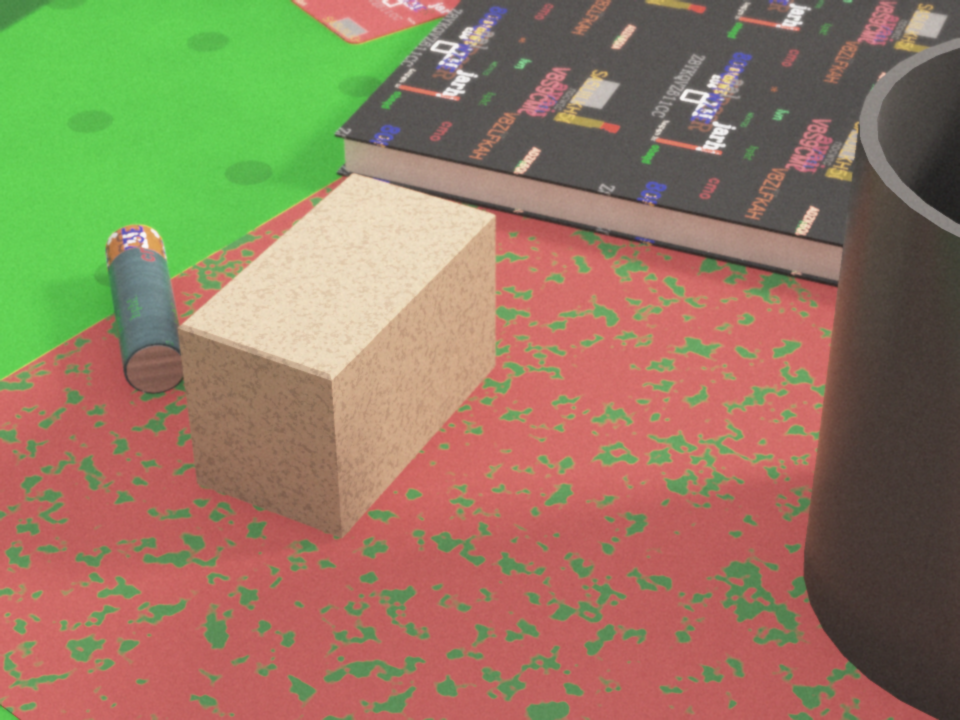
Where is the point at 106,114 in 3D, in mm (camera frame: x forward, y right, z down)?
(541, -104, -68)

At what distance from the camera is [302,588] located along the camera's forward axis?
1.275ft

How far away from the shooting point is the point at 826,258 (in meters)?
0.469

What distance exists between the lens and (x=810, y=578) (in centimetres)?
38.3

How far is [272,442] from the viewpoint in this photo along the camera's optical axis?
0.393m

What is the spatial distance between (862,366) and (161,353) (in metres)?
0.167

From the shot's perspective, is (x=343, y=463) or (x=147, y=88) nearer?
(x=343, y=463)

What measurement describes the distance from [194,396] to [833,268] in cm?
16.4

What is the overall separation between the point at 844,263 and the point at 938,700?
0.083m

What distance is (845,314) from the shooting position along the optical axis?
344mm

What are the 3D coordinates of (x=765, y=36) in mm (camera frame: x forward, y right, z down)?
(547, 80, -91)

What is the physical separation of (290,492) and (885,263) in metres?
0.138

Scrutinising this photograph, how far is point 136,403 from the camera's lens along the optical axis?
0.436 meters

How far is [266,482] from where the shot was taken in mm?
401

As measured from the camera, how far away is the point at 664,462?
0.419 metres

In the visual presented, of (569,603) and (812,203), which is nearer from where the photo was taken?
(569,603)

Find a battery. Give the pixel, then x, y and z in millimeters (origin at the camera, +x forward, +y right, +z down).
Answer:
(144, 309), at (441, -76, -11)

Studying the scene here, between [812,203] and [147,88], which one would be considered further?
[147,88]
